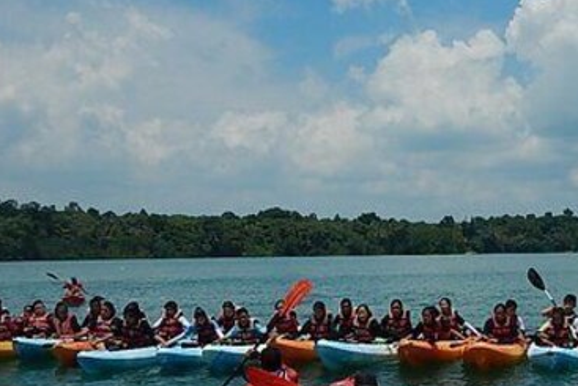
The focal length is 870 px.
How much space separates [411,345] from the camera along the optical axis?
19339 millimetres

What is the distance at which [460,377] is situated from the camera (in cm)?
1871

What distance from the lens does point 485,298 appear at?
154 ft

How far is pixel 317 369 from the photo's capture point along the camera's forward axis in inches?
807

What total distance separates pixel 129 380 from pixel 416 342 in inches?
251

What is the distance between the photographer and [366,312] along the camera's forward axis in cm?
2107

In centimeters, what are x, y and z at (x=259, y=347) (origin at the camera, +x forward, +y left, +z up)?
(1625, 55, -288)

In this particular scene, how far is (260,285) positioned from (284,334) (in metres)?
42.0

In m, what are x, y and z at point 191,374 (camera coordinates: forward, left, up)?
(20.23, 2.23, -4.18)

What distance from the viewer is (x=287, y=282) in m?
67.4

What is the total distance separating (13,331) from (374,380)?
14.4 m

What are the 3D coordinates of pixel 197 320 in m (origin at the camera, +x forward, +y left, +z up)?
(21.19, 2.16, -3.08)

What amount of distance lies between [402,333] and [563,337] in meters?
3.77

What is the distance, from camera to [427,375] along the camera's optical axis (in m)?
19.1

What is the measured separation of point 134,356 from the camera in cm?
2017

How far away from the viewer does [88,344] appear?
21.1 metres
